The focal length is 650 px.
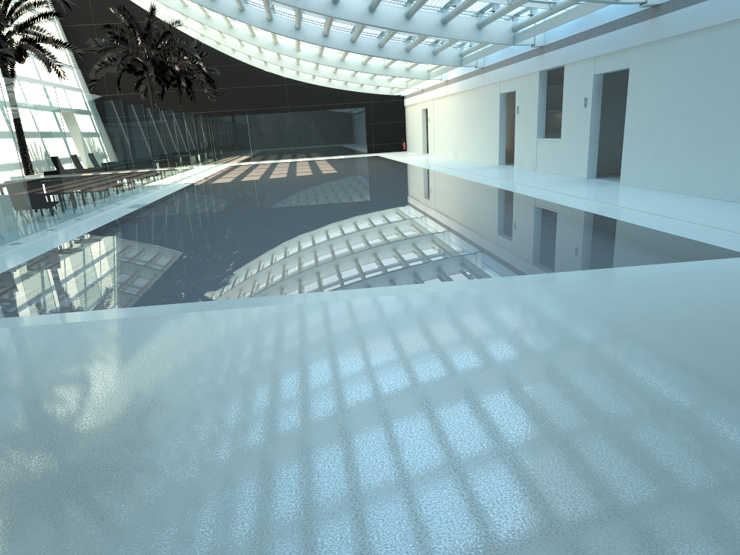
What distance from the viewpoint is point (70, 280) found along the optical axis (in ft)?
26.0

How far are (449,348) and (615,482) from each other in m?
1.93

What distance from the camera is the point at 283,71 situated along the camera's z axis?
4169 centimetres

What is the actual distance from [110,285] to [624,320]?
18.1 ft

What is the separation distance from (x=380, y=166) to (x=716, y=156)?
1809cm

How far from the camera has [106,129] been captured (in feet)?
60.3

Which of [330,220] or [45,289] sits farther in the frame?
[330,220]

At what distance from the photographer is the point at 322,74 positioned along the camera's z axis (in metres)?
36.1

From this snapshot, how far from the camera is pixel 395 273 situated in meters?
7.18

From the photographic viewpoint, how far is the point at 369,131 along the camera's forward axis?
43.4m

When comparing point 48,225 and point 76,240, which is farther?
point 48,225

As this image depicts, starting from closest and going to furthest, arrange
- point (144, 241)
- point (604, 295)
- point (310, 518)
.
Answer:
point (310, 518), point (604, 295), point (144, 241)

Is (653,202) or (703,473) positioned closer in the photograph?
(703,473)

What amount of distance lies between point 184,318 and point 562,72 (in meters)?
18.2

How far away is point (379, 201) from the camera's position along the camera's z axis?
48.5 ft

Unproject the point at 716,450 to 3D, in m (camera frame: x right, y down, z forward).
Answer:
(1.54, 0.76, 2.81)

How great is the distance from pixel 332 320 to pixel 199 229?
7235 millimetres

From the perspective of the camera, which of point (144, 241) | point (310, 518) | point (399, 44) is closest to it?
point (310, 518)

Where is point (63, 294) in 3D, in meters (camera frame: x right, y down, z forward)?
(-3.32, 0.19, 7.16)

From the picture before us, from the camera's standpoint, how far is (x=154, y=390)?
3975 millimetres

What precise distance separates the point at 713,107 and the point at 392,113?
108 ft

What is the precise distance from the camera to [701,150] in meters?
11.7

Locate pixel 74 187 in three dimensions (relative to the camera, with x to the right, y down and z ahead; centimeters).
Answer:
(-658, -196, 1512)
